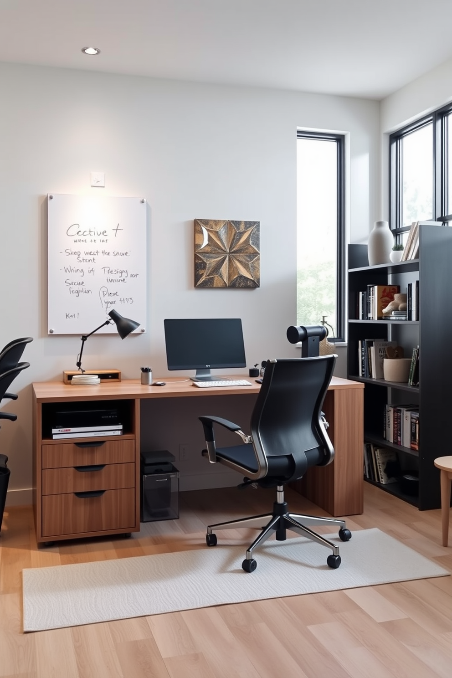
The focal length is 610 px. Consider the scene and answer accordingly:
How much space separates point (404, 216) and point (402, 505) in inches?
79.7

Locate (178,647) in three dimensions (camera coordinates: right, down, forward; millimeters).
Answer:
(-167, 1092, 2141)

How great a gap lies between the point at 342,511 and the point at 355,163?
2.48 meters

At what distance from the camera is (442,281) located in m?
3.54

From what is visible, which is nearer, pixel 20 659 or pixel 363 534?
pixel 20 659

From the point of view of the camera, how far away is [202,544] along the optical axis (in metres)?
3.08

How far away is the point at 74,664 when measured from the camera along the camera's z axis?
6.70 feet

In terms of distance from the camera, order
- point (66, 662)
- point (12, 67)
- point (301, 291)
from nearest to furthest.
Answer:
point (66, 662), point (12, 67), point (301, 291)

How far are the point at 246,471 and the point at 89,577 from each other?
2.75ft

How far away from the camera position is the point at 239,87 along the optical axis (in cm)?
411

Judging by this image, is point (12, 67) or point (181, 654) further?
point (12, 67)

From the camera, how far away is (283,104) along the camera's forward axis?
421 centimetres

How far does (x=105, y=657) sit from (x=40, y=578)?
714mm

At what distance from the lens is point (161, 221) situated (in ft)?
13.0

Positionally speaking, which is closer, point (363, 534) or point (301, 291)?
point (363, 534)

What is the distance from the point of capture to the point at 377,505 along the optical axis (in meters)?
3.66

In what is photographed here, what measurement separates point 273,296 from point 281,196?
705 mm

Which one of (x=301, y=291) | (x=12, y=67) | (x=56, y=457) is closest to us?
(x=56, y=457)

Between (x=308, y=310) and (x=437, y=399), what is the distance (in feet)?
3.97

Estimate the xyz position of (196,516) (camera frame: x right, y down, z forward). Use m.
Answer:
(-0.17, 1.03, 3.52)

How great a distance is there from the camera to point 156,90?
3932 millimetres

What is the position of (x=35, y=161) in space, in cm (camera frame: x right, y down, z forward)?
(-116, -109, 370)

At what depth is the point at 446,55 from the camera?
3.66m
